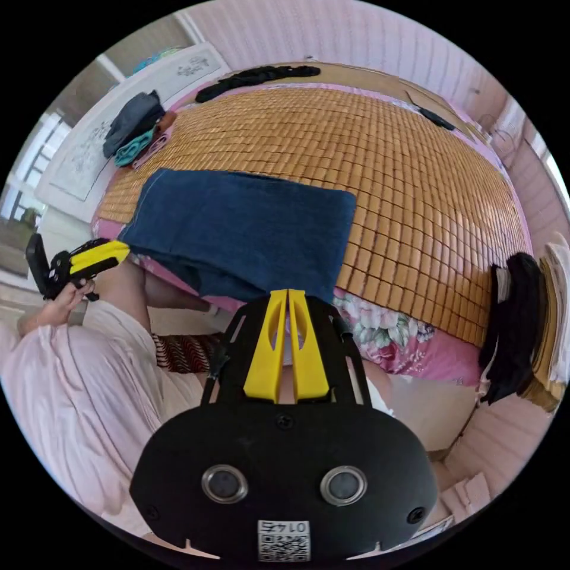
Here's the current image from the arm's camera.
Prompt: Using depth, how far is the spot at pixel column 373, row 156 from the jeans located at column 237, row 225, in cm? Number only.
Response: 38.3

Prompt: What's the depth of the jeans located at column 237, row 225 in this frame, in cm? Number only.
Response: 30.1

Prompt: Which sits closer to the camera, the spot at pixel column 186, row 158 or the spot at pixel column 369, row 202, in this frame?
Response: spot at pixel column 369, row 202

Prompt: hey which is further back, the spot at pixel column 390, row 163 or the spot at pixel column 431, row 294
Response: spot at pixel column 390, row 163

Prompt: distance from camera to the spot at pixel column 192, row 236, in cm? Number only.
Response: 31.4

